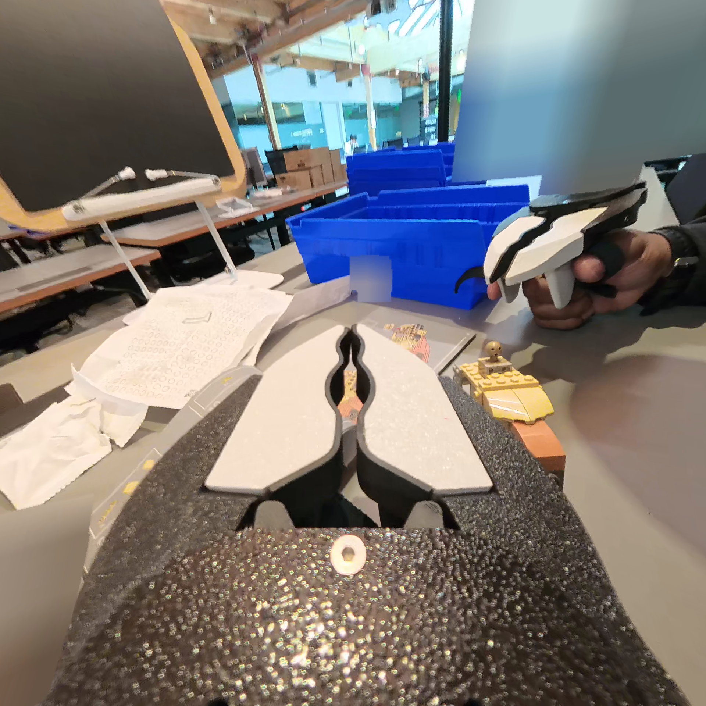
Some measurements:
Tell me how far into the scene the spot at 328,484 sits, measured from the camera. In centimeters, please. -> Close to 7 cm.
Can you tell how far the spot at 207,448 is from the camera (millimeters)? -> 71 mm, roughly.
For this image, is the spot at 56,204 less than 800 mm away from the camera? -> Yes
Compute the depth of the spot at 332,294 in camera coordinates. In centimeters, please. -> 40 cm or so.
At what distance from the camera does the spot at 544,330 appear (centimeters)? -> Roughly 30 cm.
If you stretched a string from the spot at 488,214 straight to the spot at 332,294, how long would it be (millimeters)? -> The distance is about 276 mm.
